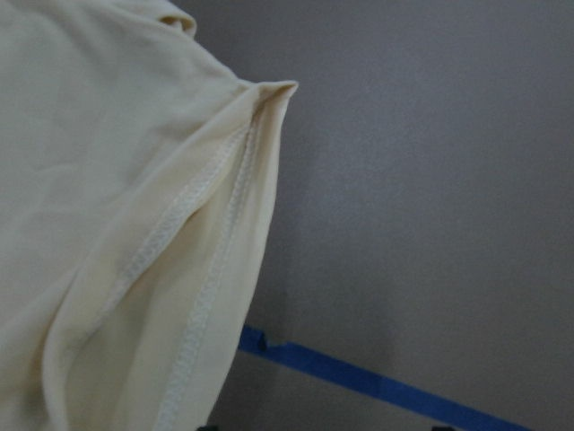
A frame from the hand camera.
Depth-wise, which is further back, the spot at x=420, y=254 or the spot at x=162, y=336? the spot at x=420, y=254
Along the viewing direction, how far away is the spot at x=184, y=100? Roughly is fine. around 195 mm
does the spot at x=250, y=16 sit closer to the lens than the spot at x=316, y=368 does
Write 1 for yes and 0 for no. 0
Let me check the distance from the spot at x=250, y=16 to the spot at x=162, y=336. Roughly is fine. around 163 mm
Depth reading at the spot at x=5, y=146? Roughly is fine. around 167 mm
depth from camera for the spot at x=335, y=139
Roughly is fine. around 210 mm
Distance from the spot at x=420, y=254 to the spot at x=184, y=100? Roughly is fine. around 136 mm
